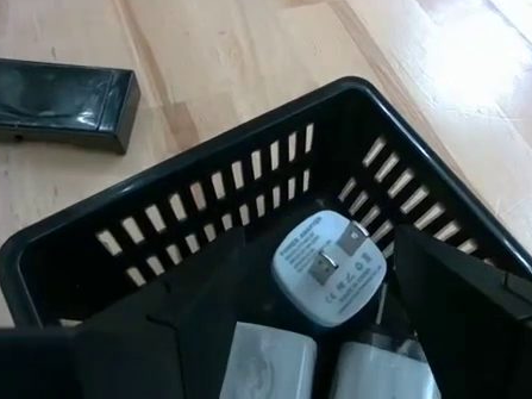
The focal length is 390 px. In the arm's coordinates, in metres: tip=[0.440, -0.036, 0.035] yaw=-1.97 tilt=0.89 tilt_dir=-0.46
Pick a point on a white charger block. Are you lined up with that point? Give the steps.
White charger block: at (271, 361)
Going straight down, the gripper lands at: (327, 257)
Gap right in the image ≈ -0.015 m
Gap up in the image ≈ -0.028 m
Image right, in the arm's axes = (cos(yaw), sin(yaw)) = (cos(-1.97), sin(-1.97)) = (-0.389, -0.921)
Image up, in the arm's axes = (-sin(yaw), cos(yaw)) = (0.921, -0.389)
Move = gap right × image right + gap up × image up = -0.015 × (-0.389, -0.921) + (-0.028) × (0.921, -0.389) = (-0.020, 0.025) m
New position = tip + move = (0.440, -0.036) + (-0.020, 0.025) = (0.420, -0.011) m
Distance to move = √((-0.020)² + 0.025²) = 0.032 m
Lined up (within 0.02 m)? 0.032 ≥ 0.02, so no
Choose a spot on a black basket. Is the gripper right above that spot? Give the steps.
Black basket: at (330, 154)
Going straight down, the gripper lands at: (327, 257)
Gap right in the image ≈ 0.003 m
Gap up in the image ≈ 0.039 m
Image right, in the arm's axes = (cos(yaw), sin(yaw)) = (cos(-1.97), sin(-1.97)) = (-0.389, -0.921)
Image up, in the arm's axes = (-sin(yaw), cos(yaw)) = (0.921, -0.389)
Move = gap right × image right + gap up × image up = 0.003 × (-0.389, -0.921) + 0.039 × (0.921, -0.389) = (0.035, -0.018) m
New position = tip + move = (0.440, -0.036) + (0.035, -0.018) = (0.475, -0.054) m
Distance to move = √(0.035² + (-0.018)²) = 0.039 m
Lined up (within 0.02 m)? 0.039 ≥ 0.02, so no
